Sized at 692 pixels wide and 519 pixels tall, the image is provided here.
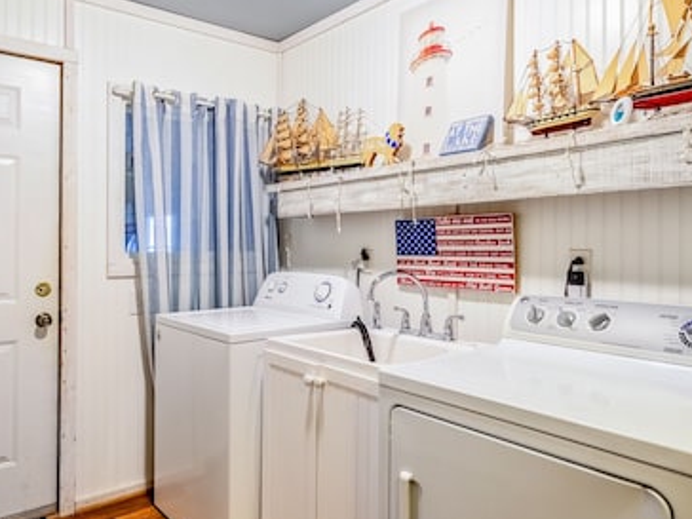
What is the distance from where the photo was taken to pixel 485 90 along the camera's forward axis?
80.5 inches

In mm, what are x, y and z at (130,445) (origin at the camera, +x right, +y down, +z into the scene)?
(-1056, 909, 2624)

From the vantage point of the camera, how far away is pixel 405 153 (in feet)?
7.67

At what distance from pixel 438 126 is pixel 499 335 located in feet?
2.78

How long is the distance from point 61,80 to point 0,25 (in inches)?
12.1

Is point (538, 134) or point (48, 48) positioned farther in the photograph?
point (48, 48)

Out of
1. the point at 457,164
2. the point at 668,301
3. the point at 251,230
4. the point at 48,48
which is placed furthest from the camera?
the point at 251,230

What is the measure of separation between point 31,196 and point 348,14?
66.7 inches

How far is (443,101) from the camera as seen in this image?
2.19 m

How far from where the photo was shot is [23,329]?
2.33m

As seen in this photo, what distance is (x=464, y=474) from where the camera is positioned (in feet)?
3.96

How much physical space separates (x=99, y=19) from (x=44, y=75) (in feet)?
1.25

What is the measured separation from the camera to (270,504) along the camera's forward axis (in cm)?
200

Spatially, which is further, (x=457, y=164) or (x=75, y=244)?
(x=75, y=244)

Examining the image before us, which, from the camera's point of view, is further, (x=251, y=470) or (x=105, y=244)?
(x=105, y=244)

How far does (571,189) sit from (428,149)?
2.33ft

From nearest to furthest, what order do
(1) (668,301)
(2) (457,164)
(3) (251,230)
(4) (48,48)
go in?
(1) (668,301)
(2) (457,164)
(4) (48,48)
(3) (251,230)

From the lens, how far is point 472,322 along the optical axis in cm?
213

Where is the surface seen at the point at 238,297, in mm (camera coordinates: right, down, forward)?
(-561, 197, 2809)

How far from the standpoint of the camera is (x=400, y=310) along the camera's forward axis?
2388mm

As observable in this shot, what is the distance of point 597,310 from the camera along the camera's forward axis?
167 cm

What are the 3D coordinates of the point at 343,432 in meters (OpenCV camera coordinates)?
(-0.01, 0.53, 1.69)

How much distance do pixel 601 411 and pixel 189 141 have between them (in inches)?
86.8
